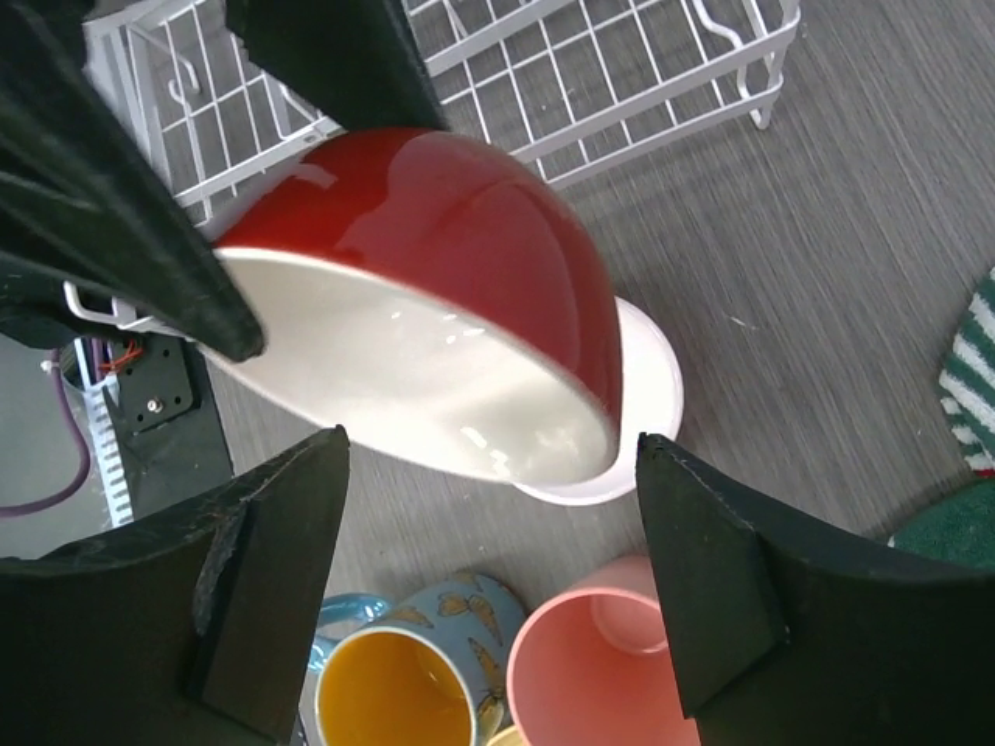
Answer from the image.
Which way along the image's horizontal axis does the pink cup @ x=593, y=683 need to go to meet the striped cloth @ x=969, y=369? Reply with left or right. Right
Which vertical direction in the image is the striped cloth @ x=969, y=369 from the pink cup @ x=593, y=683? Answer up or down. Up
